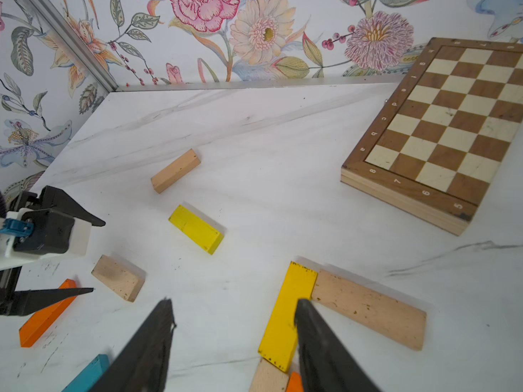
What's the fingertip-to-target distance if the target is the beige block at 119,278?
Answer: I estimate 0.30 m.
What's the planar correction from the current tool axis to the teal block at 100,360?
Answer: Adjust 0.16 m to the left and 0.22 m down.
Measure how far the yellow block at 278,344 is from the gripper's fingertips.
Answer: Around 0.17 m to the yellow block at 278,344.
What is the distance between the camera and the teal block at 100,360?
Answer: It's roughly 0.28 m from the lens.
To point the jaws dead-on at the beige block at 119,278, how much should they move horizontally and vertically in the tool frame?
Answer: To line the gripper up with the beige block at 119,278 in its own frame, it should move 0.16 m to the left and 0.18 m down.
